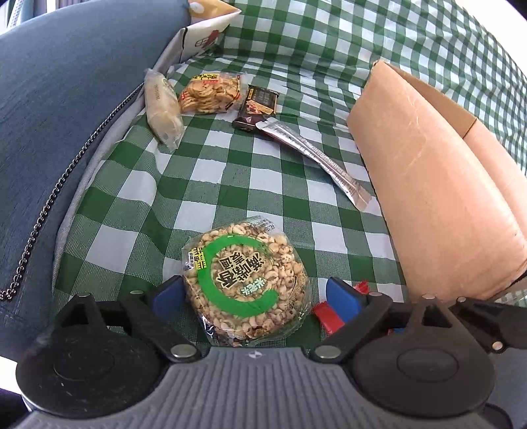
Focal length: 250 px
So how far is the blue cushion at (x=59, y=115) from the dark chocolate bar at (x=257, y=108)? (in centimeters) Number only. 24.6
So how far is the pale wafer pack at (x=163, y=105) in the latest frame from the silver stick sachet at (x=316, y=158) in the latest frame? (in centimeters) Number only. 17.9
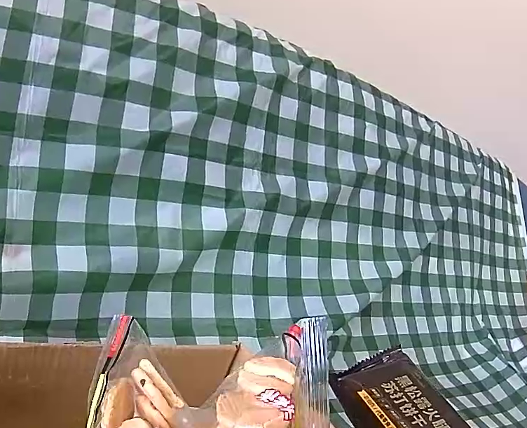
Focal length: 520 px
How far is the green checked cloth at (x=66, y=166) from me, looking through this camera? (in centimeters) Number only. 54.1
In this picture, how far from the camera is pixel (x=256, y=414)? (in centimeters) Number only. 14.0
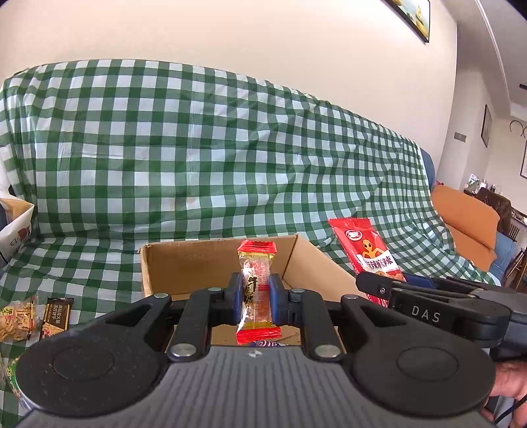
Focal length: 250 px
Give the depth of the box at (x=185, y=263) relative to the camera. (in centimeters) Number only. 36.1
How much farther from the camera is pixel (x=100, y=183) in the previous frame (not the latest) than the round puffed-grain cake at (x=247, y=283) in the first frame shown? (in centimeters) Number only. 43.4
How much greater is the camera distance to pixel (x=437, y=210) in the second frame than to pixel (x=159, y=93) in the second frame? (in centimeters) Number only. 39.0
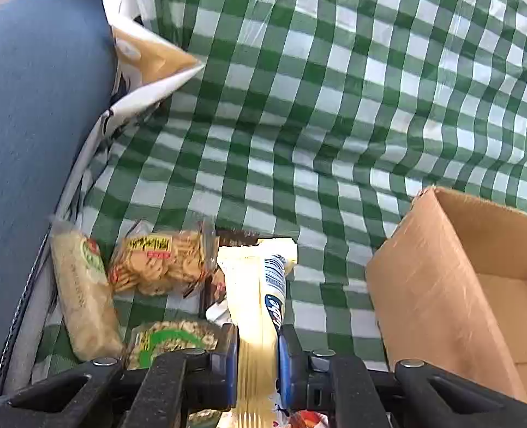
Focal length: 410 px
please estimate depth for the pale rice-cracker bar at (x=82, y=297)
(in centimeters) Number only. 26.4
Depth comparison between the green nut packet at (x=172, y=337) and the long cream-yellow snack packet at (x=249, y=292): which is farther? green nut packet
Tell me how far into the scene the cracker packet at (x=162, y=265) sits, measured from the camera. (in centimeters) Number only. 31.5
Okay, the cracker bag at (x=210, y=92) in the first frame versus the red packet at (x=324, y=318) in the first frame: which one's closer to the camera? red packet
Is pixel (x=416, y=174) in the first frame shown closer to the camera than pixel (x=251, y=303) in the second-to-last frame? no
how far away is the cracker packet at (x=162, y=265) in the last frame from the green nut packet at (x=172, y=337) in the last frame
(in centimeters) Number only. 6.1
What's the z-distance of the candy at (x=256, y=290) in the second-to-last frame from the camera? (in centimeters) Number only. 14.0
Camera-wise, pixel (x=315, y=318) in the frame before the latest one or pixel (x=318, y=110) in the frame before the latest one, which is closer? pixel (x=315, y=318) in the frame before the latest one
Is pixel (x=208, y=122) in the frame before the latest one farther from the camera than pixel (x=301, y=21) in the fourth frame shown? yes
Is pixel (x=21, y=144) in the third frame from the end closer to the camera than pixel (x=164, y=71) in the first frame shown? no
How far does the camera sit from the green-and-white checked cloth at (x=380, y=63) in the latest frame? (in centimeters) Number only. 52.5
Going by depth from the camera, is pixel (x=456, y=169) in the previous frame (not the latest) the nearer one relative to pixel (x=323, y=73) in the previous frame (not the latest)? no
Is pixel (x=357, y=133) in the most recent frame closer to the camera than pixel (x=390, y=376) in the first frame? no
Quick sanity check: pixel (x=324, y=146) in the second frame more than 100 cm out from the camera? no
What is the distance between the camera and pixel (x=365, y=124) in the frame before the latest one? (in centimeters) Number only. 84.1
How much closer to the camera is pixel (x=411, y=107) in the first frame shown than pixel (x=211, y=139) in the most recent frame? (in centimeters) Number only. 33.2
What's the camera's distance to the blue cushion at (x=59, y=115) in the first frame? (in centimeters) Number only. 12.8
